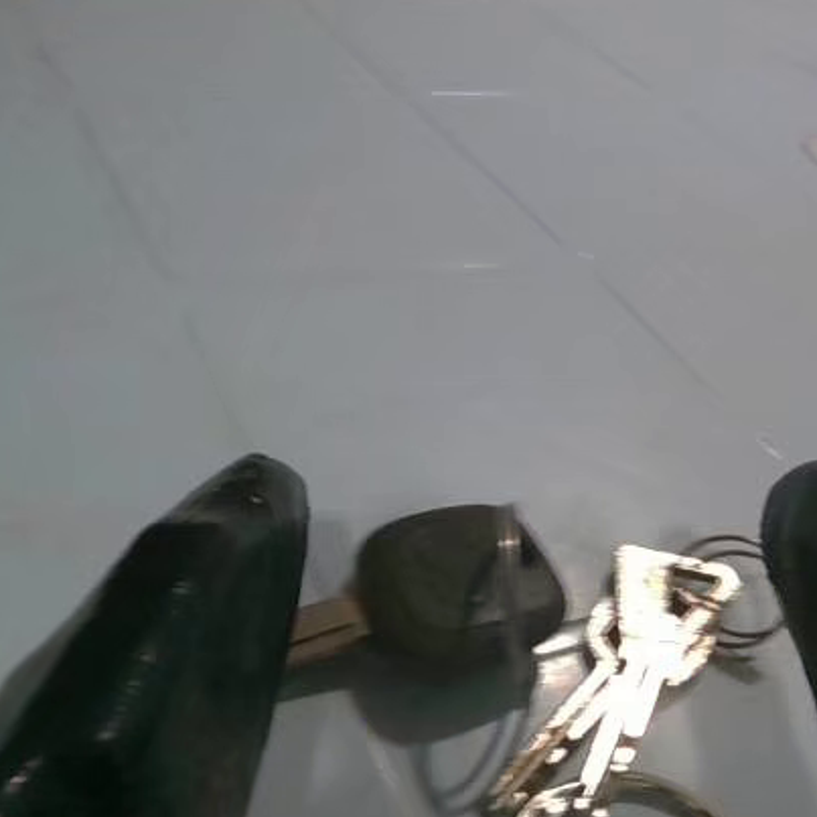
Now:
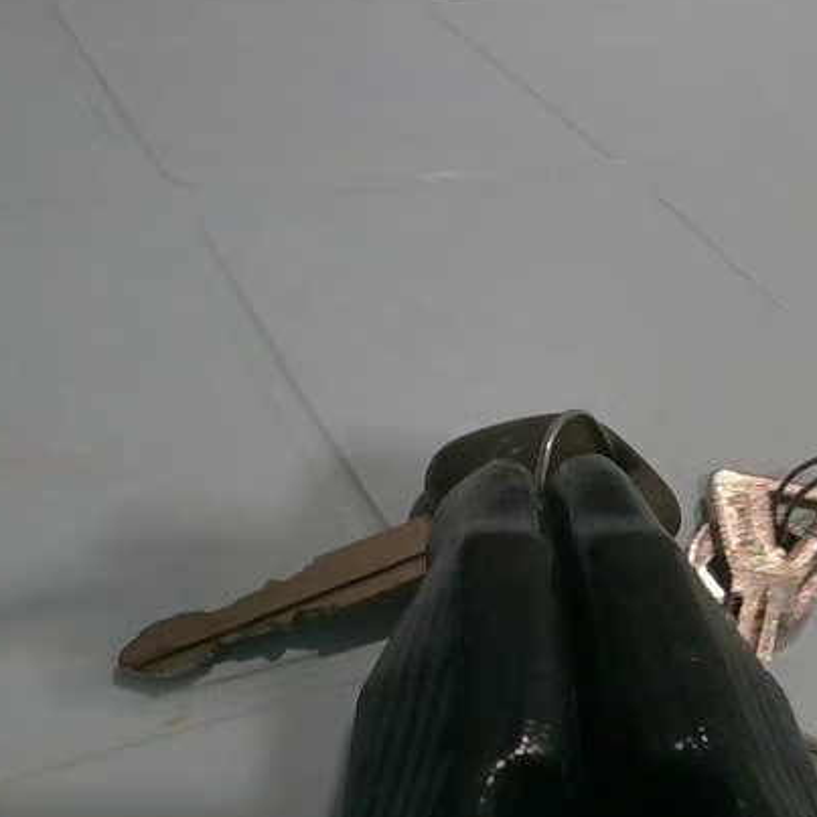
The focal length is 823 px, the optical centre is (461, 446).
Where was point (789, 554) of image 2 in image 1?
[681, 622]
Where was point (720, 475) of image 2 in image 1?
[624, 549]
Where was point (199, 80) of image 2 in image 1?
[200, 179]
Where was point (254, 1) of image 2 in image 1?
[256, 102]
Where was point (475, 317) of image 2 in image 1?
[424, 401]
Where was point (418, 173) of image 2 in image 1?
[388, 265]
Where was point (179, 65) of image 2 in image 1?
[183, 166]
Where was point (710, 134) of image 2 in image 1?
[667, 224]
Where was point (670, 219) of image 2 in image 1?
[617, 308]
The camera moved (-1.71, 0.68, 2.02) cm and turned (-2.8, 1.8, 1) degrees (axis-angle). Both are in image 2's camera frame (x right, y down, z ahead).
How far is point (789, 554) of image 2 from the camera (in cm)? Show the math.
Same point in image 1: (681, 622)
Lens distortion: small
Without the rotation = (681, 622) rotated by (2.8, -1.8, -1) degrees = (654, 576)
Disparity in x = 654 - 789 = -135 px
Pixels from centre = 654 - 461 = 193 px
Depth = (focal length * move right - pixels from centre * move ahead) / disparity = (823 * (-1.71) - 193 * 2.02) / (-135) = (-1407.33 - 389.86) / (-135) = -1797.19 / (-135) = 13.3 cm
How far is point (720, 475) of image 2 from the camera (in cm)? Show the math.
Same point in image 1: (624, 549)
Lens distortion: small
Without the rotation = (624, 549) rotated by (2.8, -1.8, -1) degrees = (598, 505)
Disparity in x = 598 - 720 = -122 px
Pixels from centre = 598 - 461 = 137 px
Depth = (focal length * move right - pixels from centre * move ahead) / disparity = (823 * (-1.71) - 137 * 2.02) / (-122) = (-1407.33 - 276.74) / (-122) = -1684.07 / (-122) = 13.8 cm
